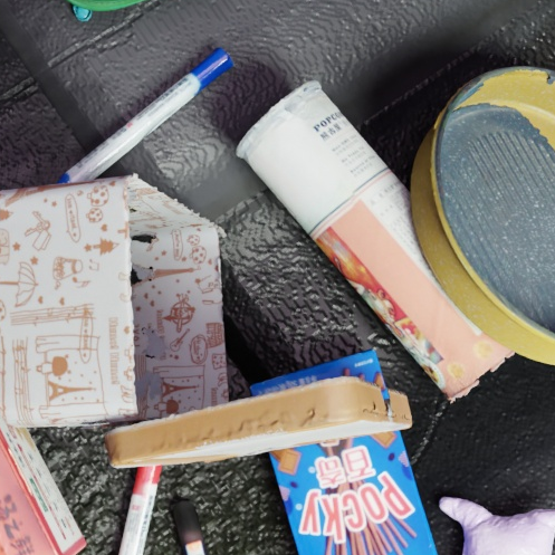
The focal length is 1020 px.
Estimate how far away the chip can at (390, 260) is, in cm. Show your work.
Edge pixels: (270, 107), (488, 372)
Physical size across the view ≈ 22.2 cm
Size in pixels = √((488 − 270)² + (372 − 107)²) = 343 px
Distance = focal length × physical size / size in pixels = 1020 × 22.2 / 343 = 66.0 cm
